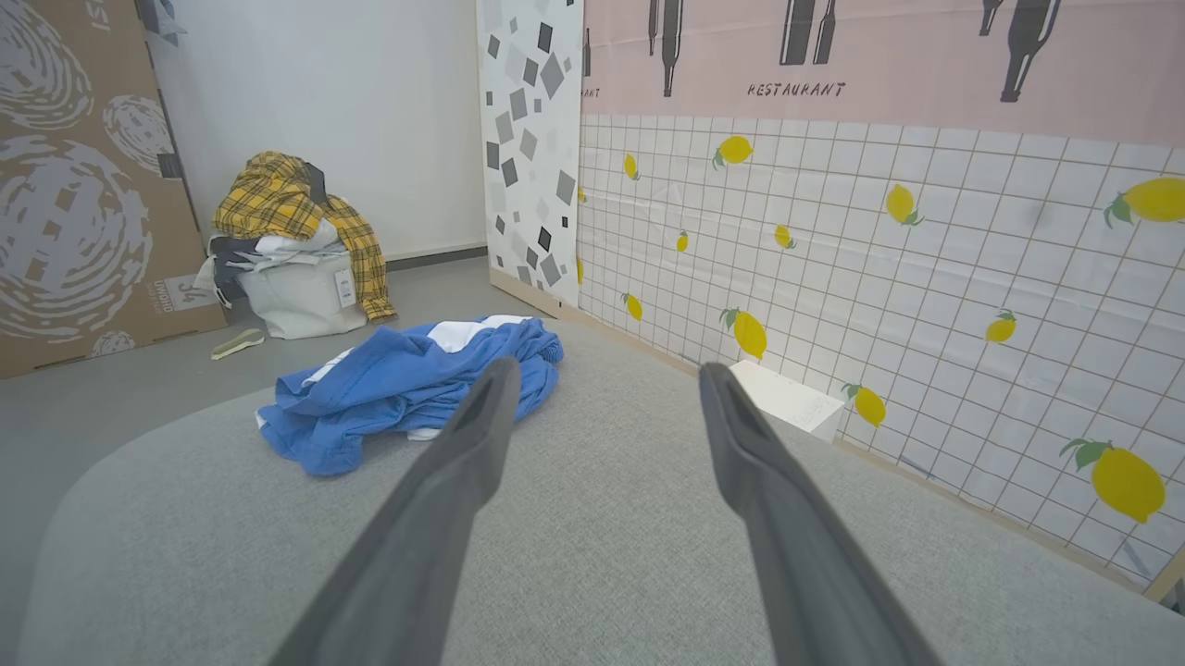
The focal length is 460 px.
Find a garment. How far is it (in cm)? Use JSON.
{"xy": [397, 388], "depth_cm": 33.6}
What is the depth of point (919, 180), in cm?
66.8
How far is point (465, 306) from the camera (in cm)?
157.0
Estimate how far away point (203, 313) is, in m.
1.353
